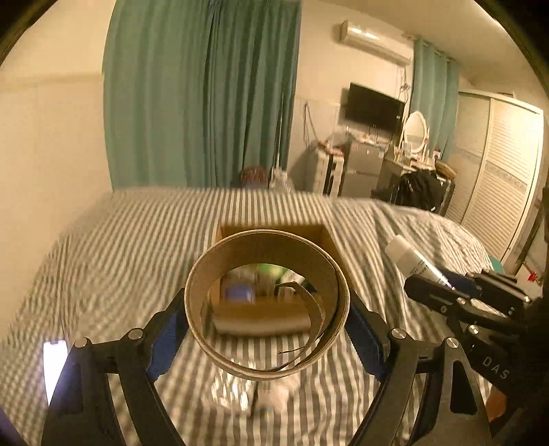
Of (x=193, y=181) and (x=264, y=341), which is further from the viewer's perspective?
(x=193, y=181)

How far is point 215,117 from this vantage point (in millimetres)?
1938

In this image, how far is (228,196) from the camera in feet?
2.212

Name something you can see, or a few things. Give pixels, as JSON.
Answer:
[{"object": "cardboard tape ring", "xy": [267, 240]}]

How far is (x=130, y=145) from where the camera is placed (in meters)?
0.806

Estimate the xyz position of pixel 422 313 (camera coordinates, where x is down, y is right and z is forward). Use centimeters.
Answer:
(15.3, 30.0, 30.0)

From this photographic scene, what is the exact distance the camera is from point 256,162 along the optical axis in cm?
231.4

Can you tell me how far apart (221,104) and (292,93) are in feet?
2.456

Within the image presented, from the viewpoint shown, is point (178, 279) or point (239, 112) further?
point (239, 112)

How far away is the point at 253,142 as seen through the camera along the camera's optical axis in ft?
7.143

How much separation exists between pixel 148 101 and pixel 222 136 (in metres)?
1.276

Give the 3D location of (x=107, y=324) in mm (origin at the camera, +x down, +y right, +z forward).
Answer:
(155, -270, 260)

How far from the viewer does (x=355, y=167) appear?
1.777 meters

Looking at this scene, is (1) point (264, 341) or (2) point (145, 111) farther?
(2) point (145, 111)

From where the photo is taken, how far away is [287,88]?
1793 millimetres

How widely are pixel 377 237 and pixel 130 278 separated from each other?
2.060 ft

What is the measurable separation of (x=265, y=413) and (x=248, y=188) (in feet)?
6.364

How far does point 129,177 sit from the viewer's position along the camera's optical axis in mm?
843
